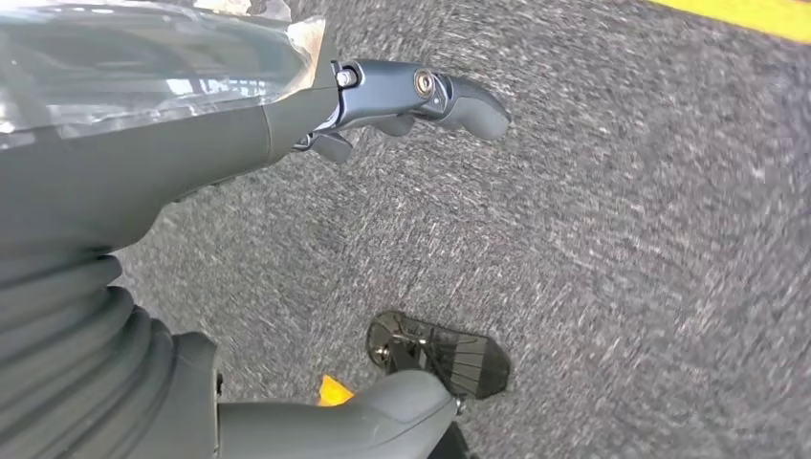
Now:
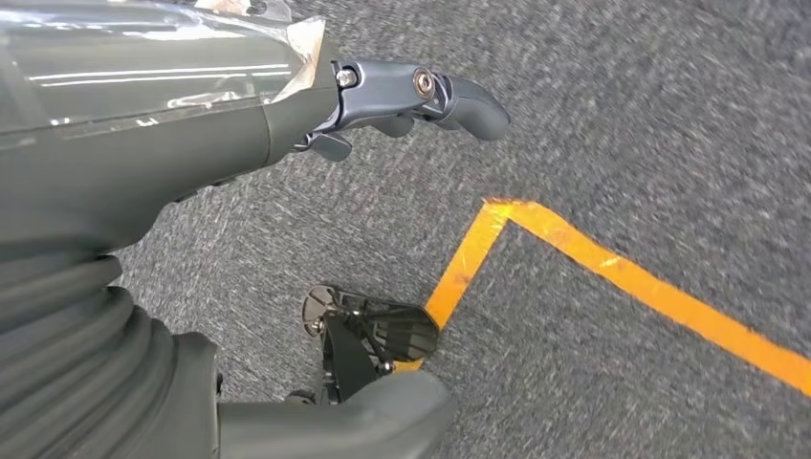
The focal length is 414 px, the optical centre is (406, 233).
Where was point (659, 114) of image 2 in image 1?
out of view
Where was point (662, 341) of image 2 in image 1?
out of view
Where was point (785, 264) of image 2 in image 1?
out of view
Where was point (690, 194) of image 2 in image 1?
out of view
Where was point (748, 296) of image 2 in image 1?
out of view
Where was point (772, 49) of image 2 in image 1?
out of view
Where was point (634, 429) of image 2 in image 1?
out of view
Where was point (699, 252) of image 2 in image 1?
out of view
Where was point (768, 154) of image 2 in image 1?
out of view
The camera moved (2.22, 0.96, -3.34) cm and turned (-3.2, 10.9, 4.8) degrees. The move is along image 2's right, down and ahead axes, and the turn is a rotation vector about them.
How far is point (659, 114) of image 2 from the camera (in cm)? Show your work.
In image 1: out of view, so can't triangulate
Depth by eye: about 56.9 cm
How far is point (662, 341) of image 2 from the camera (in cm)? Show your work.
In image 1: out of view, so can't triangulate
Depth by eye: about 61.0 cm
